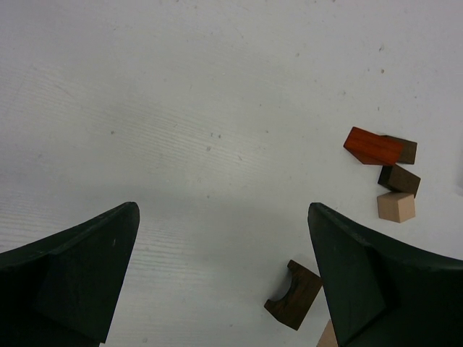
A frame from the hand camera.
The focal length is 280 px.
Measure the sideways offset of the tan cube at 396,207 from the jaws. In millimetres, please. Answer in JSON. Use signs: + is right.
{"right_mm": 205}
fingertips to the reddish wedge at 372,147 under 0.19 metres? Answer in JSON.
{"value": false}
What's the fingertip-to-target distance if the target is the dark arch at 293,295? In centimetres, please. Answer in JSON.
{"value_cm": 18.8}
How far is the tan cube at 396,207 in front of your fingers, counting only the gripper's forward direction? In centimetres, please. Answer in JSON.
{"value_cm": 11.8}
